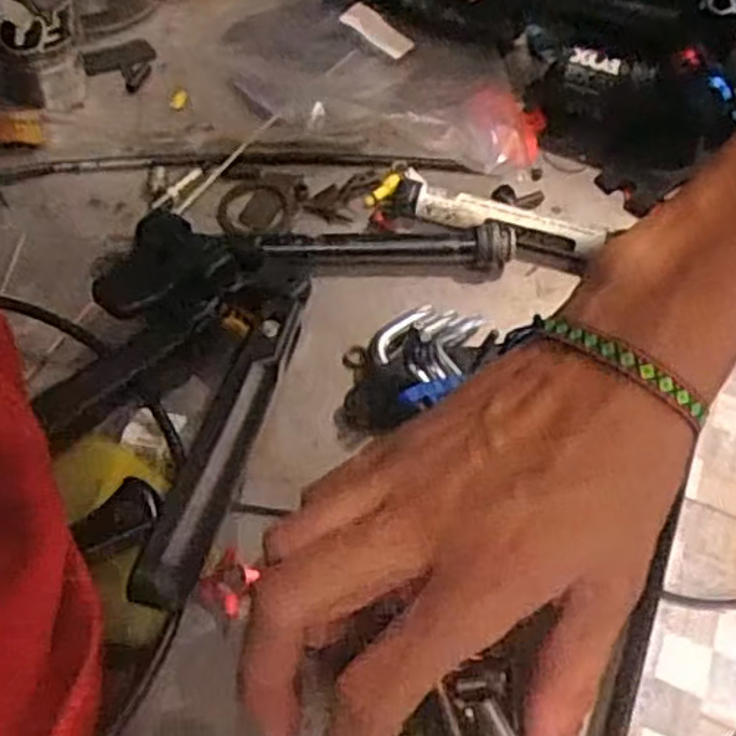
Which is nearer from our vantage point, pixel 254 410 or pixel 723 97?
pixel 254 410

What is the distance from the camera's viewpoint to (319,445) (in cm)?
35.4

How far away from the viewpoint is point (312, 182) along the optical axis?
16.62 inches

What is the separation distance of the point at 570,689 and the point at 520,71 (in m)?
0.339

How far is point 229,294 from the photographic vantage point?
353 millimetres

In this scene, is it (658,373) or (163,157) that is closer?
(658,373)

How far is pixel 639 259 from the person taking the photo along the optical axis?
0.934ft

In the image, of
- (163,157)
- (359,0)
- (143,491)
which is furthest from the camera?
(359,0)

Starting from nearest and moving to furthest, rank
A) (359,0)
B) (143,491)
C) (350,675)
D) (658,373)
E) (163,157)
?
(350,675)
(658,373)
(143,491)
(163,157)
(359,0)

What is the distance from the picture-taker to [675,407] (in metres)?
0.269

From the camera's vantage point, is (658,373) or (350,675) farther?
(658,373)

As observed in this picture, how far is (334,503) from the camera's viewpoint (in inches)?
11.21

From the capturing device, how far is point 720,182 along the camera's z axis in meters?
0.291

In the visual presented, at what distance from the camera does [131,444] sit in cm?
33.7

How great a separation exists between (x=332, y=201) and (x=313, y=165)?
25mm

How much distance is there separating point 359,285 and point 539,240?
86mm

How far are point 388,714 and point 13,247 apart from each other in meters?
0.260

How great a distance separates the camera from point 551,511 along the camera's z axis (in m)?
0.256

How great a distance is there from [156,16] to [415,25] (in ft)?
0.458

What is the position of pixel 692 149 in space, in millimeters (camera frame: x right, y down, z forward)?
(167, -113, 446)

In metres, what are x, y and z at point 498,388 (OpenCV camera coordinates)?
(0.043, 0.007, 0.288)

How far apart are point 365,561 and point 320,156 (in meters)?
0.231

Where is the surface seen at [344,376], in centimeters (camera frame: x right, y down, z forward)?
(-1.0, 0.4, 37.1)
